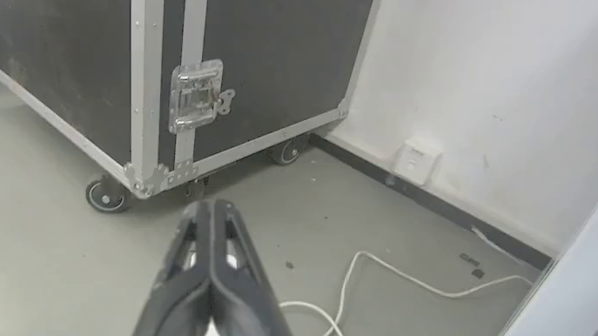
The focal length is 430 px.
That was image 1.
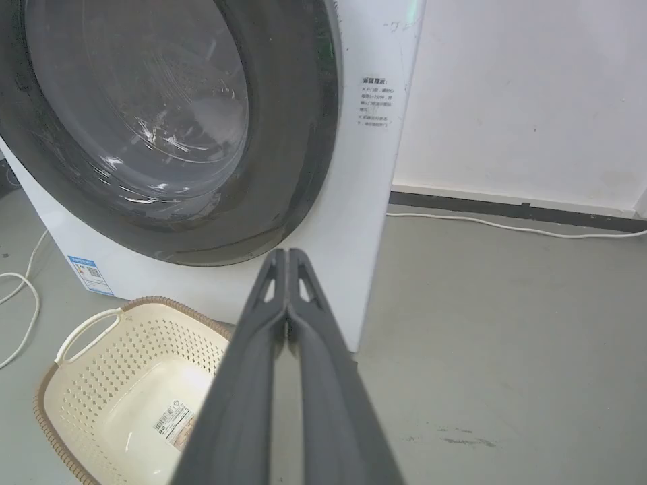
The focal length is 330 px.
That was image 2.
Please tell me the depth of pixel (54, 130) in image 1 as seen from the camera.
It's 123.1 cm away.

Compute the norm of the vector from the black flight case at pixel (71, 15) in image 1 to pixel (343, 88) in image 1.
Just about 73.4 cm.

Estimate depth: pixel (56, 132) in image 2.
40.3 cm, roughly.

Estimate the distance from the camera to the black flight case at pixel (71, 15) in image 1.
Its depth is about 74.7 cm.

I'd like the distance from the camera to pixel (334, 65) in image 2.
Pixel (334, 65) in image 2 sits about 26.7 cm away.

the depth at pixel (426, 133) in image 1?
The depth is 118.8 cm.

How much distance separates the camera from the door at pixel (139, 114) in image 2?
The camera is 41.9 cm from the door at pixel (139, 114) in image 2.

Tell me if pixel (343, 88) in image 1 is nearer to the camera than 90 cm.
No.

